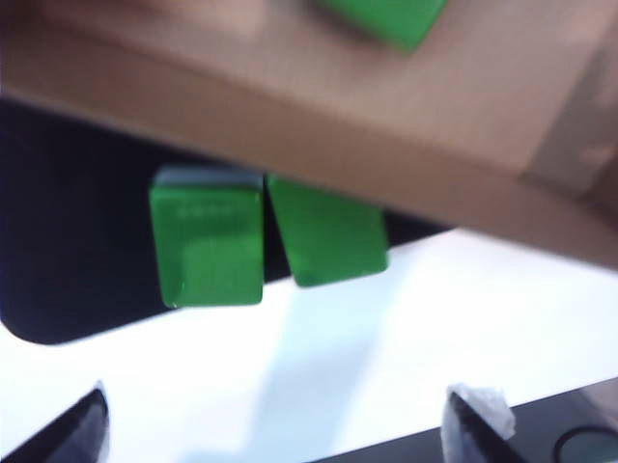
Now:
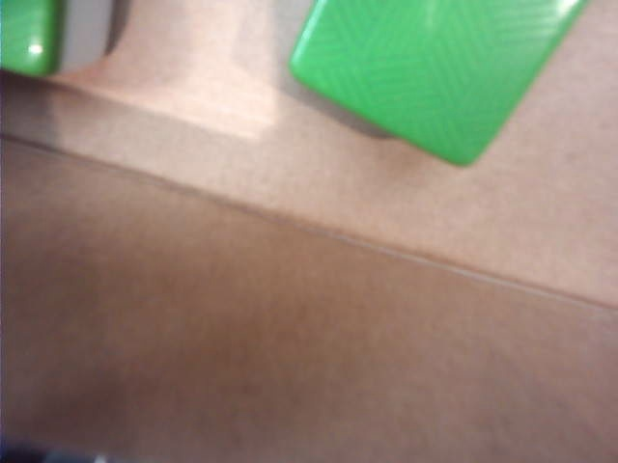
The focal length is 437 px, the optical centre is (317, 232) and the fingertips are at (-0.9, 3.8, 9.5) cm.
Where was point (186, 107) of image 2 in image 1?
[209, 19]
